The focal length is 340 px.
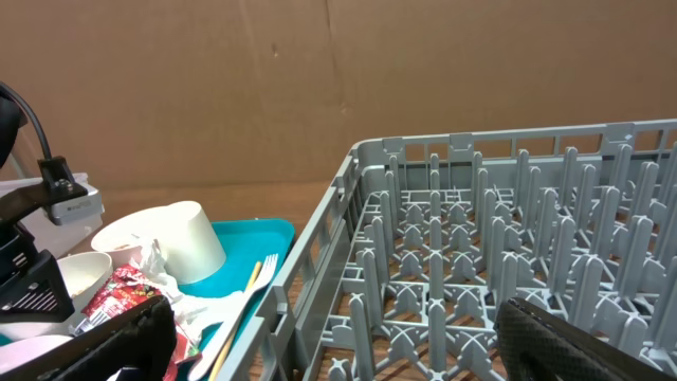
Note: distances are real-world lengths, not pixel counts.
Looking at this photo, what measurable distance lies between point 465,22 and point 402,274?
14.86 inches

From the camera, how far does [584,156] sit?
0.427m

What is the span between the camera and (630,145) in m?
0.407

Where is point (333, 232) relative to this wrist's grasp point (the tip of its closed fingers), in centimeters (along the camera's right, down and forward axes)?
(-0.1, 0.8, 24.5)

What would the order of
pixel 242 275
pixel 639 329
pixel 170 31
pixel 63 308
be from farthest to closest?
pixel 170 31
pixel 242 275
pixel 63 308
pixel 639 329

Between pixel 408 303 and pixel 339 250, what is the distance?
0.277 ft

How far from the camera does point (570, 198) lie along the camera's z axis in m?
0.406

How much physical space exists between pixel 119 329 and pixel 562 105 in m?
0.618

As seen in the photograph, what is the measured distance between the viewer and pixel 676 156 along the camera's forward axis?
0.369m

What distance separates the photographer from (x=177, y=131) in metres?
0.678

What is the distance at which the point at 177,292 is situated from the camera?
0.370 m

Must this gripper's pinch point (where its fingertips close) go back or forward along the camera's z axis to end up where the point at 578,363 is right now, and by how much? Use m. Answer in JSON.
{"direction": "back", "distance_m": 0.030}

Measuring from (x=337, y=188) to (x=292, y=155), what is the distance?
0.284 m

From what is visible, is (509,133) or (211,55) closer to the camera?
(509,133)

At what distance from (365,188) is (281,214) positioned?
15.1 centimetres

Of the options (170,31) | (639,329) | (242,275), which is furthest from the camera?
(170,31)

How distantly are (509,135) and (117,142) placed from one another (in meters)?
0.739

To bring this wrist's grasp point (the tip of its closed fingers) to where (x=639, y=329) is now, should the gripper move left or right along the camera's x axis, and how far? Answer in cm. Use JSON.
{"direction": "right", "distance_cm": 19.1}

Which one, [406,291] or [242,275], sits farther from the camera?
[242,275]

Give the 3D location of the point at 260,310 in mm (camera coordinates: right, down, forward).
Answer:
(-43, 70, 198)

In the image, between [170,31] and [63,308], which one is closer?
[63,308]

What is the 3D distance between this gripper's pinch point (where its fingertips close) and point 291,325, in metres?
0.144

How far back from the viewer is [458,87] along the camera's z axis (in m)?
0.539

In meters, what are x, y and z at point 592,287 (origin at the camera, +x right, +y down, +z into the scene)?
(0.185, 0.070, 0.244)

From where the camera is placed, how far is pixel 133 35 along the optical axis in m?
0.605

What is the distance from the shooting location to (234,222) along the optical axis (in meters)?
0.522

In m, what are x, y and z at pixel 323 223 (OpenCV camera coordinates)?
(-0.011, 0.031, 0.312)
